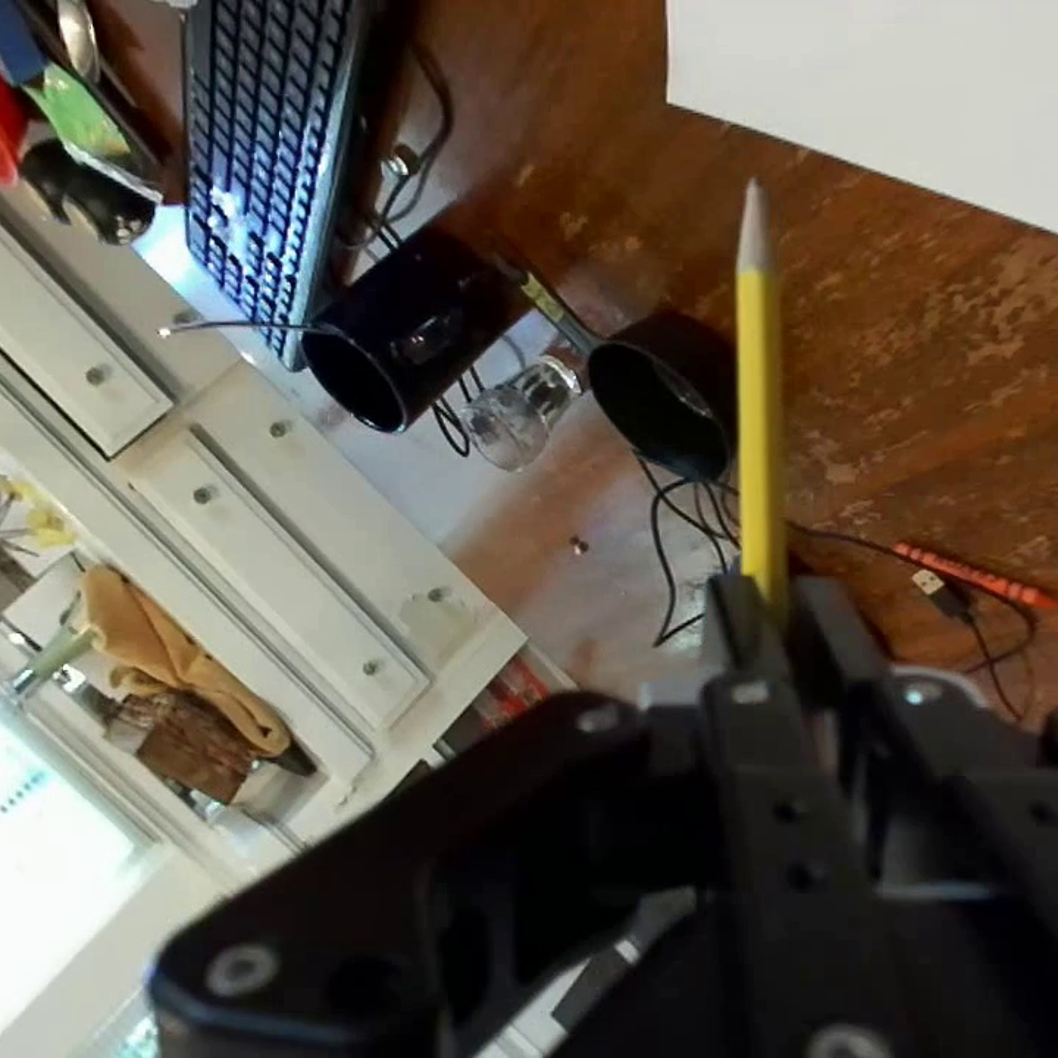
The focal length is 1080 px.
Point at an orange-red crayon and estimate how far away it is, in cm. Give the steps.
Location: (999, 585)
Opposite edges: (892, 548), (1057, 606)
Apparent span = sqrt((1057 - 892)**2 + (606 - 548)**2) = 175 px
Real span ~ 8.3 cm
Depth = focal length * real span / apparent span = 1080 * 8.3 / 175 = 51.2 cm
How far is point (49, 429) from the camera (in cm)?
183.9
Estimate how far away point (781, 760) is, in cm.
10.7
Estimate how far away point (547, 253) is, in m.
0.57
